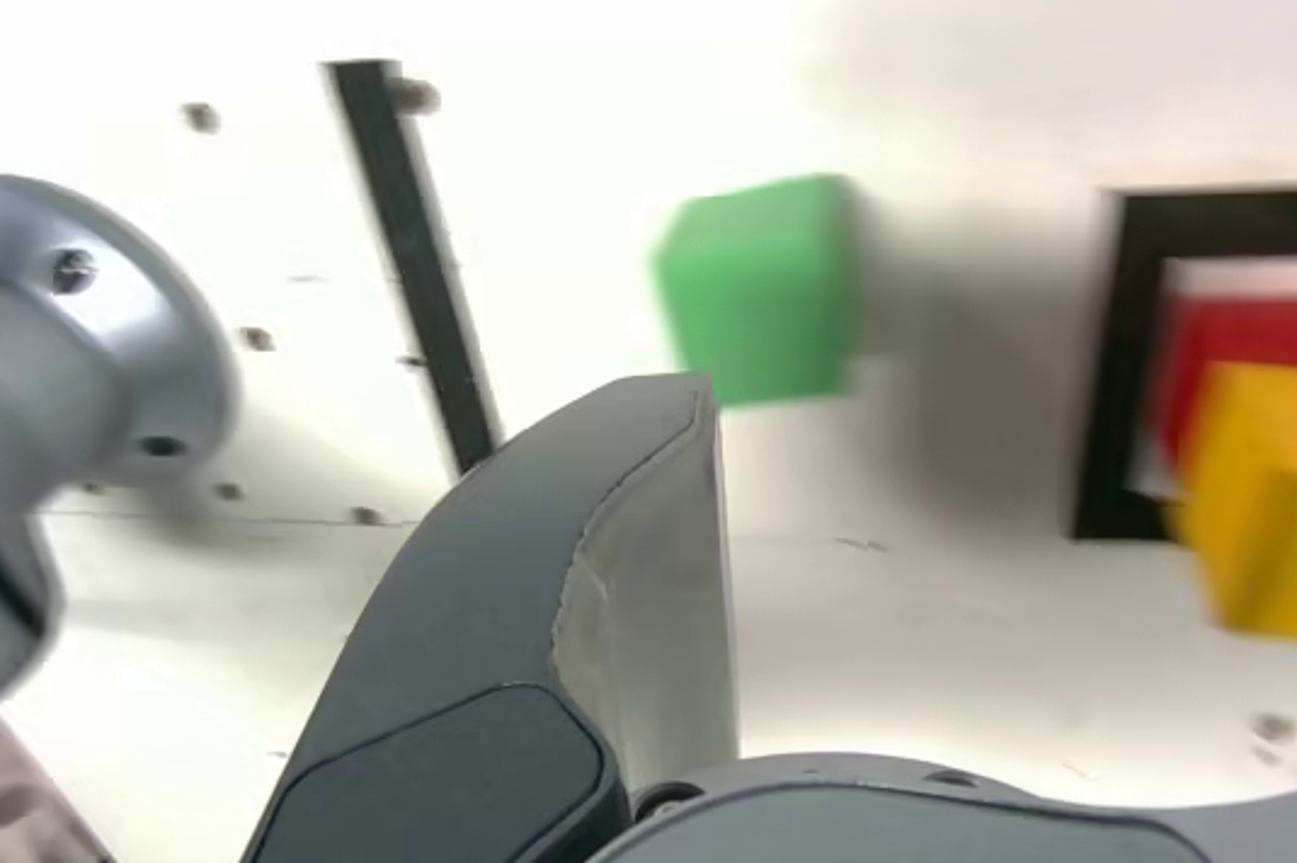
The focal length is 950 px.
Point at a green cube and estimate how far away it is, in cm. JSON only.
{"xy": [752, 263], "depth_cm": 20.3}
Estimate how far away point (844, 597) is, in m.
0.308
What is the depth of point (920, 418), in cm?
26.4
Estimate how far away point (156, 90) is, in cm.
24.7
